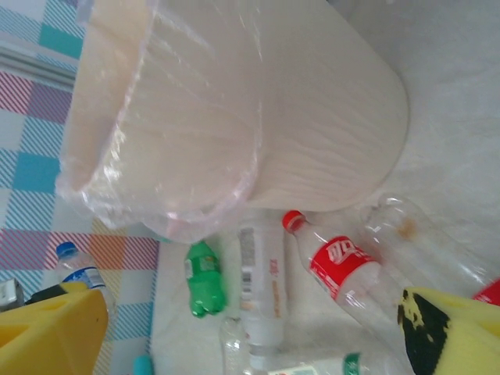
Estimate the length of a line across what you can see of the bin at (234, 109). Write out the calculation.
Physical size ≈ 38.3 cm
Edge pixels: (66, 121), (407, 121)
Size in the image = 407 − 66 = 341 px
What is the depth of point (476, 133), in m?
0.291
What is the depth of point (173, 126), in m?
0.181
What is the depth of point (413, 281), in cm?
31.4
